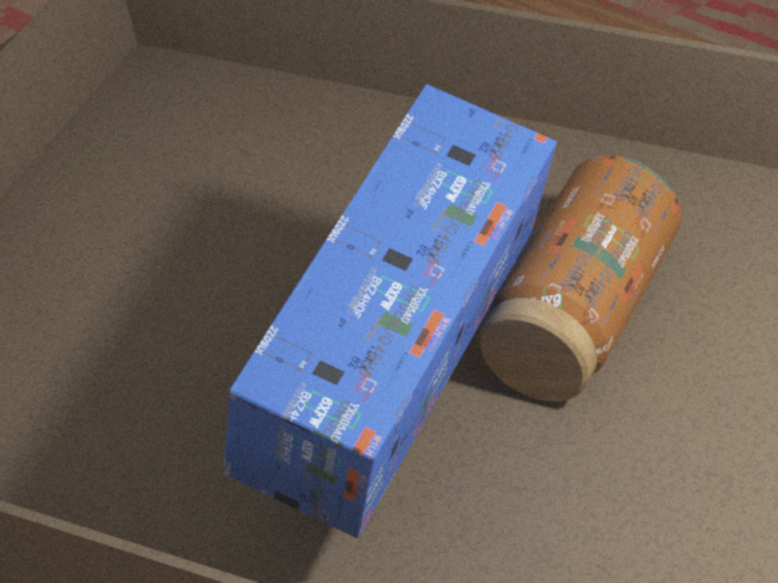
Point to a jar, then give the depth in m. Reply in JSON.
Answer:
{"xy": [580, 278], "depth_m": 0.964}

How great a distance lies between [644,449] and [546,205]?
0.18m

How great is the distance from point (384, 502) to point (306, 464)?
0.10m

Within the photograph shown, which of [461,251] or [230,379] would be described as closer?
[461,251]

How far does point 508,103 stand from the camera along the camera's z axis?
114.8 centimetres

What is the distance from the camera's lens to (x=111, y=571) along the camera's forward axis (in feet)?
2.89

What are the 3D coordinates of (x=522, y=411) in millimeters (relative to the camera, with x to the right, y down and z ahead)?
(65, 58, 987)

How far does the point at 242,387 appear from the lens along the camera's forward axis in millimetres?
856

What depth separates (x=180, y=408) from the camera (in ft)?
3.35

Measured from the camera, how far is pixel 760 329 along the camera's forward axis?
100.4 centimetres

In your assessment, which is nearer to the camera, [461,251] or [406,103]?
[461,251]

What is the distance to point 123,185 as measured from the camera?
115.8 cm

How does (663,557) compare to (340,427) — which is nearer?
(340,427)

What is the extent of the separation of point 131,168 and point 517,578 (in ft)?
1.26

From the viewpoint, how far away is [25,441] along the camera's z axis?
1020mm

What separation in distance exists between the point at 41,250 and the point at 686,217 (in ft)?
1.16

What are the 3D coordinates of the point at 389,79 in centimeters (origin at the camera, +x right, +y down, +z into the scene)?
(0.0, -12.3, 117.8)

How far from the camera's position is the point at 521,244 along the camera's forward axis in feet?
3.26
